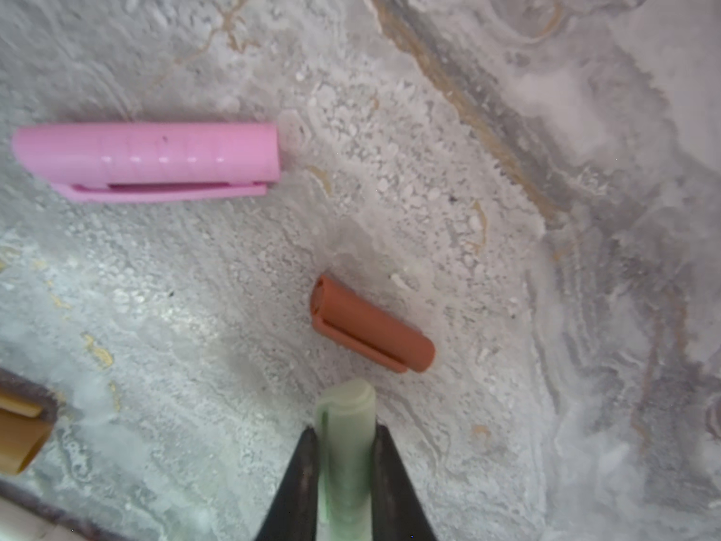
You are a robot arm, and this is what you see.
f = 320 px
In camera coordinates, the spot at pixel column 182, row 160 has a depth of 7 cm.
From the viewpoint of this photo, the spot at pixel column 139, row 215 is 8 cm away.
Of the spot at pixel column 612, row 368 and the spot at pixel column 363, row 121, the more distant from the viewpoint is the spot at pixel column 612, row 368.
The distance from the camera to the spot at pixel column 206, row 8 is 8 cm.
From the viewpoint of this photo, the spot at pixel column 631, row 235 is 12 cm away.
Straight-line distance, the spot at pixel column 581, row 446 to the spot at pixel column 631, row 235: 8 cm.
The scene depth at the spot at pixel column 581, row 446 is 14 cm.
A straight line from the spot at pixel column 363, row 121 to the spot at pixel column 182, row 160 would be 5 cm long.
